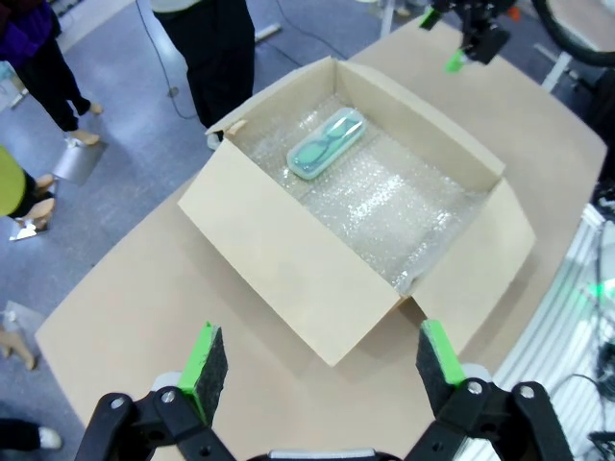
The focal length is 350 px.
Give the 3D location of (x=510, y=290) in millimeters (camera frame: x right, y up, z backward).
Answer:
(338, -91, -508)

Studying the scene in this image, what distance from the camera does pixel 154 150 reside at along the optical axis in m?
1.732

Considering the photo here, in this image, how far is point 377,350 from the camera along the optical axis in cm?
49.0

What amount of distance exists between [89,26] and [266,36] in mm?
1830

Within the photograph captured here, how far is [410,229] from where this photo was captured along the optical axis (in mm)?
545

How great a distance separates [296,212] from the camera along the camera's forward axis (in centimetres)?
46.1

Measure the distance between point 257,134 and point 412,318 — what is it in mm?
388

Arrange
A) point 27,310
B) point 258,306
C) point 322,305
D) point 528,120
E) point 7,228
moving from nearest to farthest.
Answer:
point 322,305 < point 258,306 < point 528,120 < point 27,310 < point 7,228

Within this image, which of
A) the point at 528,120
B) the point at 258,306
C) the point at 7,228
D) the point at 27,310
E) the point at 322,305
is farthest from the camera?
the point at 7,228

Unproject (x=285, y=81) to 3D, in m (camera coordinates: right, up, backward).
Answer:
(-0.037, 0.264, -0.554)

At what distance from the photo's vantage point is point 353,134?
0.590m

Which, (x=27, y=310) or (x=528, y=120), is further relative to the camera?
(x=27, y=310)

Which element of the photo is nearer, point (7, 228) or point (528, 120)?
point (528, 120)

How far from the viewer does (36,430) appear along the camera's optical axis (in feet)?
3.555

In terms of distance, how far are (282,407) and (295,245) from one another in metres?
0.237

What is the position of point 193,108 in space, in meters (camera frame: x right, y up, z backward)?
(-0.651, 0.731, -1.828)

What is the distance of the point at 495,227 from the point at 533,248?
6.45 inches

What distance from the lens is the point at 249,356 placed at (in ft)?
1.610

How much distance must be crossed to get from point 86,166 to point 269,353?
182.5 centimetres

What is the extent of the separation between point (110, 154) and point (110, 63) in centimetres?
92.1

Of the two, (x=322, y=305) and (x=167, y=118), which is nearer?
(x=322, y=305)

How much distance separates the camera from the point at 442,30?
0.759 m

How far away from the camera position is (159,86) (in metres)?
1.918
